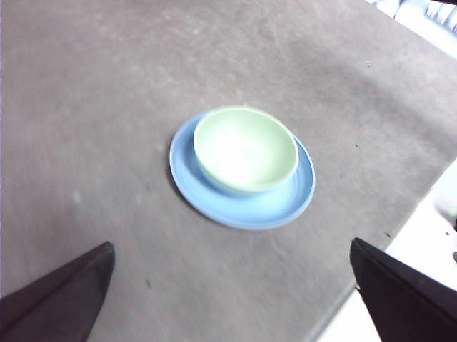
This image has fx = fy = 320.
Checking the blue plate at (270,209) against the green bowl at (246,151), the one nearer my gripper is the blue plate.
